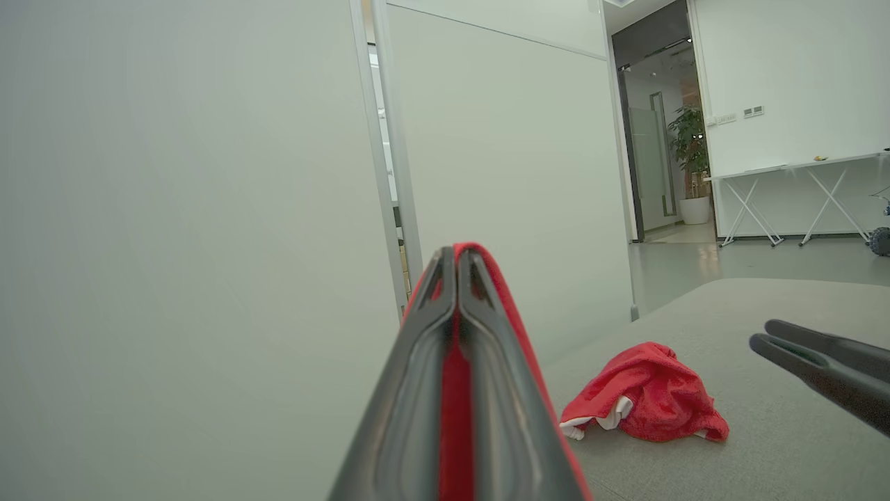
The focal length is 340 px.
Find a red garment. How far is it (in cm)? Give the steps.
Location: (644, 374)
Edge pixels: (642, 438), (658, 343)
Size in pixels = √((658 − 642)² + (438 − 343)²) = 96 px
Actual size ≈ 12.7 cm
Distance from the camera = focal length × actual size ÷ size in pixels = 340 × 12.7 ÷ 96 = 45.0 cm
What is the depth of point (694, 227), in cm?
454.3
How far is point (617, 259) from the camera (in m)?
1.317
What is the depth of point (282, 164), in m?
0.677
